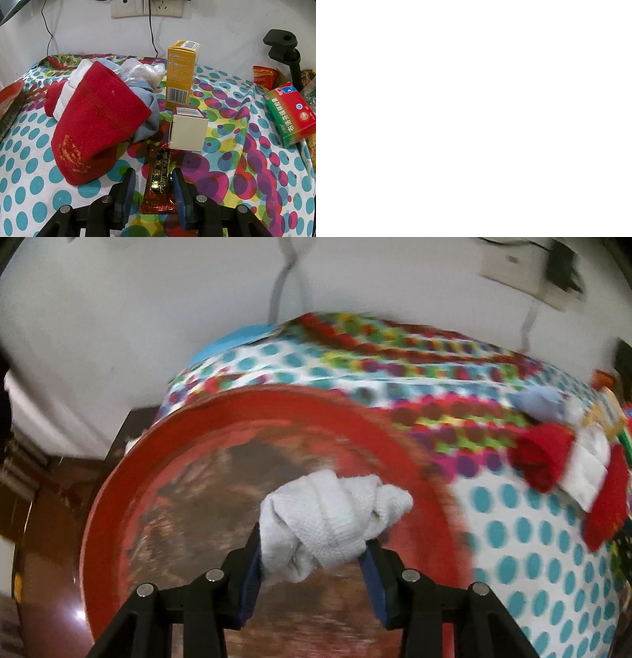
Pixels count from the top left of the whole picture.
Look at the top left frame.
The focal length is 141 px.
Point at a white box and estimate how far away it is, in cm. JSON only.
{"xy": [188, 130], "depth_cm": 10.5}
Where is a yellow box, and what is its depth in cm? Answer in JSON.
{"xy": [182, 73], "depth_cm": 14.0}
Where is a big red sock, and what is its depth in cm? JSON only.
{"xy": [99, 128], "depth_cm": 9.3}
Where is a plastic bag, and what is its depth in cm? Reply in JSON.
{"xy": [142, 72], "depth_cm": 18.6}
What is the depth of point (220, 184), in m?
0.107
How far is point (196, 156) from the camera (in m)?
0.143
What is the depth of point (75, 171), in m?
0.098
